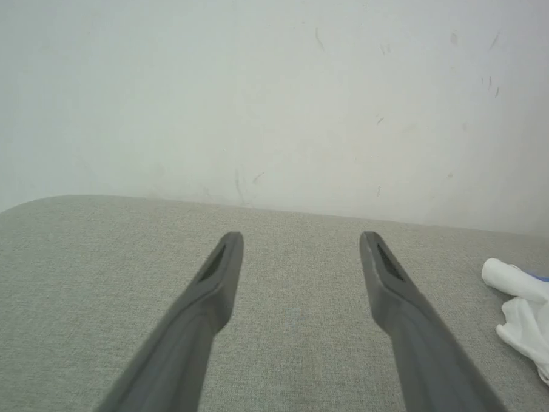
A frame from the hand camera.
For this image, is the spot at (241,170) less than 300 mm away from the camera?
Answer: No
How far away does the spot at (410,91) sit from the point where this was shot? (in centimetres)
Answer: 44.9 cm
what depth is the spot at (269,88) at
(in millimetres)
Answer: 474 mm
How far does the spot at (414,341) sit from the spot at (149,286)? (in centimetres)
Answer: 25.5 cm
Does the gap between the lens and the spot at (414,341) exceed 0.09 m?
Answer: No
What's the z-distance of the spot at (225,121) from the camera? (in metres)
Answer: 0.508 m
